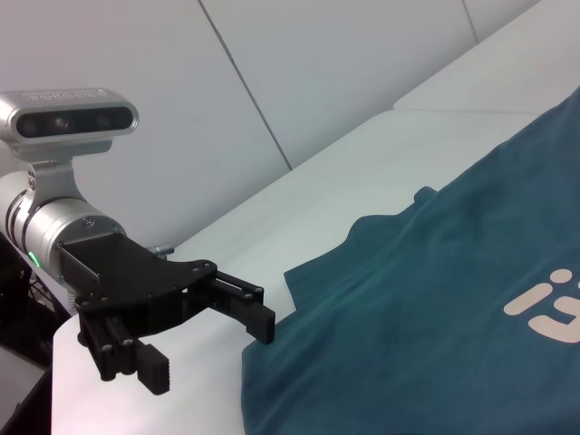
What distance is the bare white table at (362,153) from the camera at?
Its depth is about 30.6 inches.
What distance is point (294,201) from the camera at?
Its depth is about 29.6 inches.
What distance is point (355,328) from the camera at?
Its depth is about 16.7 inches.
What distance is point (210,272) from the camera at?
Its depth is about 13.8 inches.
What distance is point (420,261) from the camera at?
Its depth is about 17.9 inches.
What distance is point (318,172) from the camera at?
Its depth is about 31.6 inches.
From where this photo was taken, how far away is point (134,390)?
Close to 20.6 inches.
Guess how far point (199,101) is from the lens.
That's 33.6 inches.
